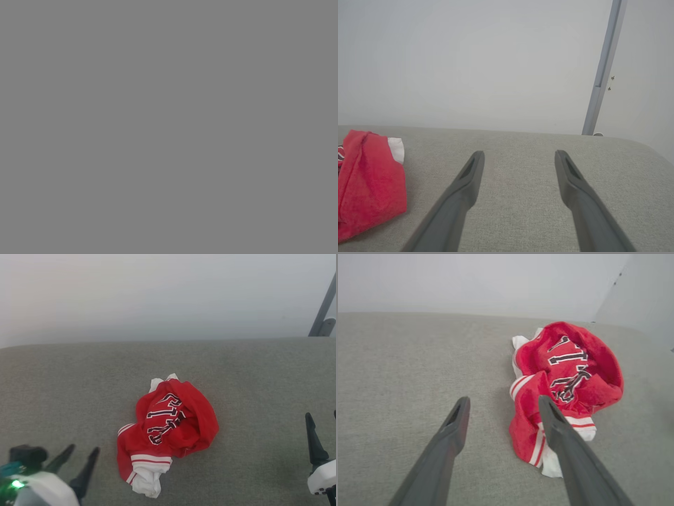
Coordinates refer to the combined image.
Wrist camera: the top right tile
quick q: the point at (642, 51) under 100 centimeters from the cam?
yes
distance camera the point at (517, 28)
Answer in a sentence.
Along the camera's viewing axis, the point at (517, 28) is 50.0 centimeters out.
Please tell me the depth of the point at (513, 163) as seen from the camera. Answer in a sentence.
Along the camera's viewing axis, the point at (513, 163) is 33.7 centimeters out.
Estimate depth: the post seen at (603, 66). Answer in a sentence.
The distance from the camera to the post seen at (603, 66) is 54.2 centimeters.
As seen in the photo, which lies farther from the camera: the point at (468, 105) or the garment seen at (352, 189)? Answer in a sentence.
Comparing the garment seen at (352, 189) and the point at (468, 105), the more distant object is the point at (468, 105).
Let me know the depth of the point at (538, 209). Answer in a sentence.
The camera sees the point at (538, 209) at a depth of 24.8 centimeters.
